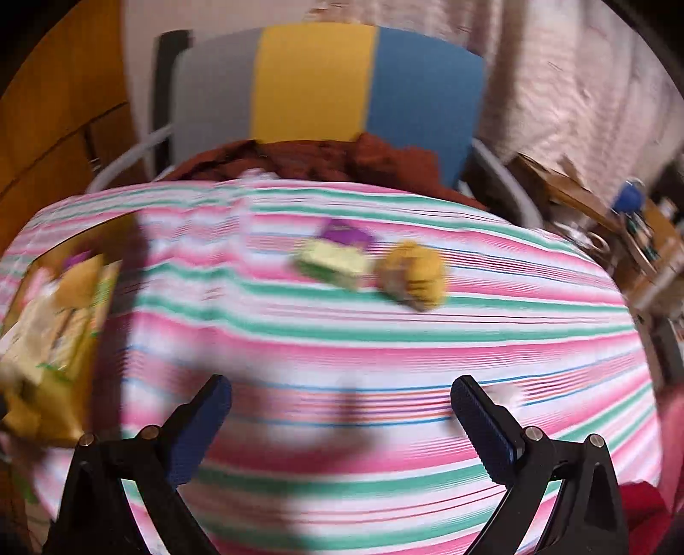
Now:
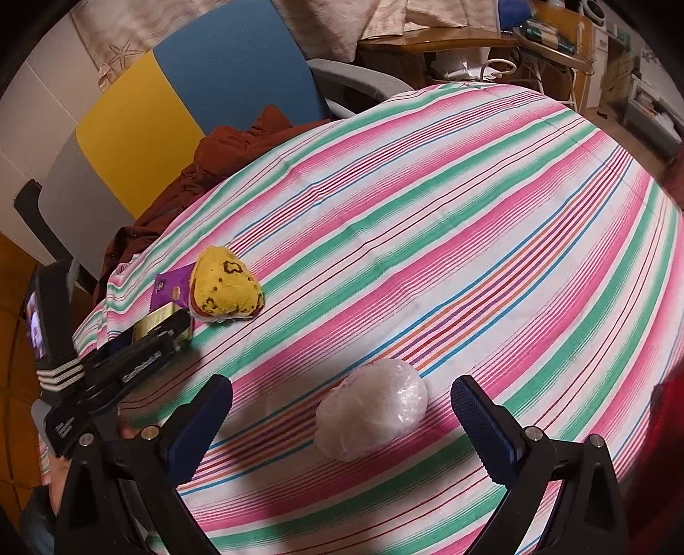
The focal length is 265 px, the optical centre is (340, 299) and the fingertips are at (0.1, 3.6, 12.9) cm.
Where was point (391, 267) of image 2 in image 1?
[512, 340]
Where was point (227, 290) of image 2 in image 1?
[436, 284]
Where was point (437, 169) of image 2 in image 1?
[548, 299]
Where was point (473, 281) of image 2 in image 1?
[543, 374]
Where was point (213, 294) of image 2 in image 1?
[431, 280]
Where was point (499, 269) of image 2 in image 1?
[555, 375]
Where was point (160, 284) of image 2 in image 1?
[339, 226]
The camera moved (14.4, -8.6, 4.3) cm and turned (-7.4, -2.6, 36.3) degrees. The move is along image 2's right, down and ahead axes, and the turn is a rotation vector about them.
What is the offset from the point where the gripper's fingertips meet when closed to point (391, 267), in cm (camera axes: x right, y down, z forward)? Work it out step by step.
In image 1: (512, 340)
Lens distortion: too large to triangulate
Depth by eye ≈ 19.2 cm
Right of the camera = (x − centre x) × depth / focal length = (391 − 340) × 19.2 / 265 = 3.7 cm
Down from the camera = (y − centre y) × depth / focal length = (267 − 299) × 19.2 / 265 = -2.3 cm
From the fingertips = (right, down, depth) − fingertips = (3.7, -2.3, 19.2) − (0.1, 3.6, 12.9) = (3.6, -5.9, 6.3) cm
Is that point where the fingertips would close? no
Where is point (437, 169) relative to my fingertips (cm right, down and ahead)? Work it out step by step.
In image 1: (548, 299)
Lens distortion: too large to triangulate
Depth by eye ≈ 21.9 cm
Right of the camera ≈ 9.4 cm
Down from the camera ≈ -12.6 cm
From the fingertips = (right, down, depth) − fingertips = (9.4, -12.6, 21.9) − (0.1, 3.6, 12.9) = (9.3, -16.2, 9.0) cm
Is that point where the fingertips would close? no
